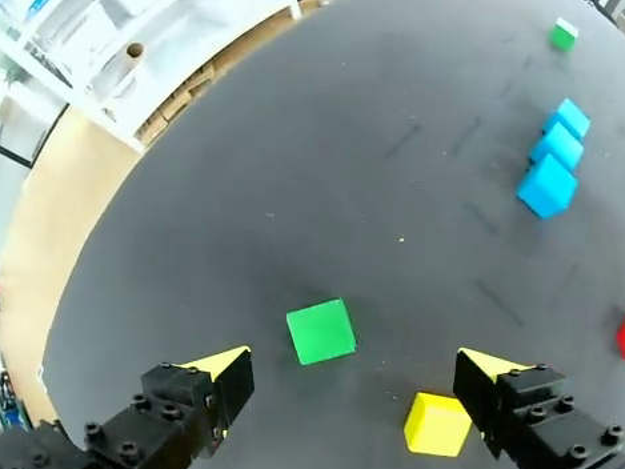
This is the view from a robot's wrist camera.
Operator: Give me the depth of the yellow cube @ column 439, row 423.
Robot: 117 mm
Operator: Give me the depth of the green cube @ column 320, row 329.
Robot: 143 mm
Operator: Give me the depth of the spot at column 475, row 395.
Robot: 73 mm
